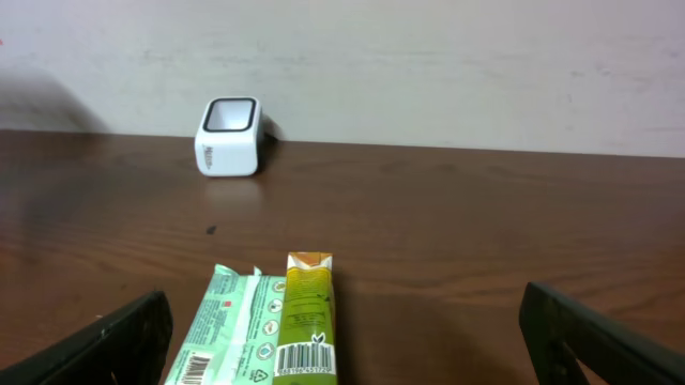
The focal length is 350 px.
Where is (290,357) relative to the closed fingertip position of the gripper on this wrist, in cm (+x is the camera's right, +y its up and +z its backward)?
(-2.9, -6.4, -10.9)

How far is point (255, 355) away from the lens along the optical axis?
24.2 centimetres

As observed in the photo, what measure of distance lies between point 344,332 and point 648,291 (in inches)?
11.22

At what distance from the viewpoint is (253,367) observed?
0.236 m

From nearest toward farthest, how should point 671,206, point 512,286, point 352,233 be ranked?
point 512,286
point 352,233
point 671,206

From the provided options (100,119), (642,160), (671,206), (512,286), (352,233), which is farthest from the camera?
(100,119)

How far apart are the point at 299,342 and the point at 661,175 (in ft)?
1.946

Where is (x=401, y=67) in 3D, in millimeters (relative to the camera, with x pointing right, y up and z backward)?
(98, 193, -542)

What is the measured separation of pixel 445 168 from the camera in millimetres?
533

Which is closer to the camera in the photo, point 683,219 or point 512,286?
point 512,286

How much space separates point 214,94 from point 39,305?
0.404 meters

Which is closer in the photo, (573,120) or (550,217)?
(550,217)

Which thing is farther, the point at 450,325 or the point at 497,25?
the point at 497,25

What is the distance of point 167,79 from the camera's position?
601 mm

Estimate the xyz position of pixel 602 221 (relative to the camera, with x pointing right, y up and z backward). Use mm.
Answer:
(313, -37, -410)

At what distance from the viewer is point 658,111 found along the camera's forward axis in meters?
0.529

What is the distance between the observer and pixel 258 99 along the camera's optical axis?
600 millimetres

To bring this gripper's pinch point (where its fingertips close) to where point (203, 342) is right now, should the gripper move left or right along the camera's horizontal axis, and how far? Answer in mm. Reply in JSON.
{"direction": "left", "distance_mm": 98}

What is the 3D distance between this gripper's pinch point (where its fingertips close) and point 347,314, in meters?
0.218

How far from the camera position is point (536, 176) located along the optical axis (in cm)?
50.7

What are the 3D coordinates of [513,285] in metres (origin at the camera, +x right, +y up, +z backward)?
(0.164, -0.089, -0.326)

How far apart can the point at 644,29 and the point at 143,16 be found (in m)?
0.743

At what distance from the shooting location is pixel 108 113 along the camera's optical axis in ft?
2.139

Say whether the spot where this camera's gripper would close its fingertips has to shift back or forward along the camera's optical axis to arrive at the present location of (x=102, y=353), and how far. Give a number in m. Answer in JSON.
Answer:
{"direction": "back", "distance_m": 0.027}

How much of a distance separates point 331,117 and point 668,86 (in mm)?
509

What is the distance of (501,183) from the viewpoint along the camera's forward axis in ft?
1.615

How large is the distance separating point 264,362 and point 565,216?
0.386m
